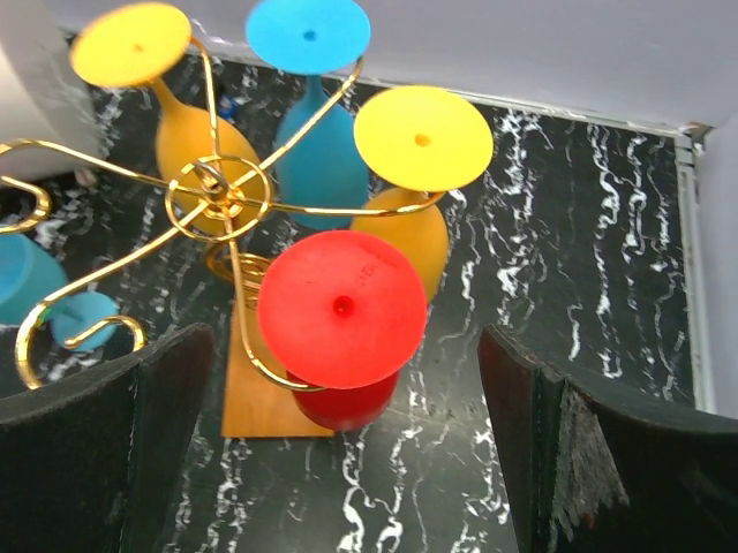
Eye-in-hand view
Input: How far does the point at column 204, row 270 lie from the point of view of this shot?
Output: 57.5 cm
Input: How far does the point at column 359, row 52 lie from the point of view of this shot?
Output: 26.5 cm
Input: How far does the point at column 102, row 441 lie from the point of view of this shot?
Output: 8.4 cm
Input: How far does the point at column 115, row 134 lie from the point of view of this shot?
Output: 65.0 cm
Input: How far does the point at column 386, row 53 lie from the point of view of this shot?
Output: 68.5 cm
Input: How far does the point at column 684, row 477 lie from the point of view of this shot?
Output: 5.7 cm
